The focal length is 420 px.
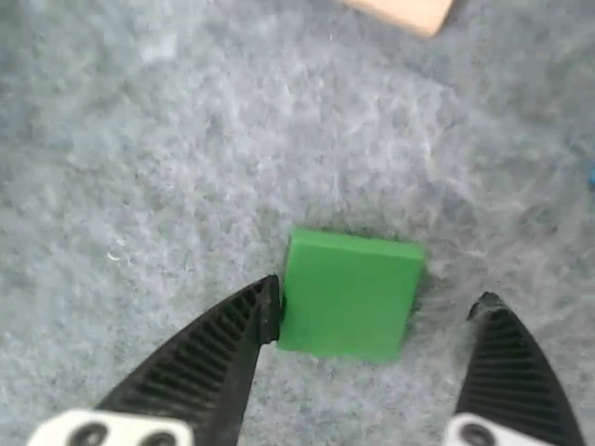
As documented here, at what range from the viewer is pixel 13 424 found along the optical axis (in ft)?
0.465

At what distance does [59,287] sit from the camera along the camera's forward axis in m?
0.124

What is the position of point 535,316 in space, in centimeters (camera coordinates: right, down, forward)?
(6.7, 2.7, 12.4)

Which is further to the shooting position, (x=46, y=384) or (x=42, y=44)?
(x=46, y=384)

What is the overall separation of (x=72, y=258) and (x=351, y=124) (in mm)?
88

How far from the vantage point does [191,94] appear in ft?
0.349

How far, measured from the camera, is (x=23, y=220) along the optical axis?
11.8 cm

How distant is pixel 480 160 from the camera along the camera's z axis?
0.361 ft

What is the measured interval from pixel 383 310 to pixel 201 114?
0.233 ft

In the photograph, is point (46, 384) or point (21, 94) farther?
point (46, 384)

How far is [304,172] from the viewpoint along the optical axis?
112 millimetres

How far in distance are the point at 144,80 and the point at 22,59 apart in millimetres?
31

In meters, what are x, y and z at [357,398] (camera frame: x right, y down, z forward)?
(0.016, 0.056, 0.135)

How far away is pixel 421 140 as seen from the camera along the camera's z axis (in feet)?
0.357

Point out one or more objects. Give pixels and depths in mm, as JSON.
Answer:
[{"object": "green square", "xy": [349, 292], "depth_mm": 113}]

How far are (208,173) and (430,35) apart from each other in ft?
0.215

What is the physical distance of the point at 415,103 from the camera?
106mm

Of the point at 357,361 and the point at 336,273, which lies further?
the point at 357,361
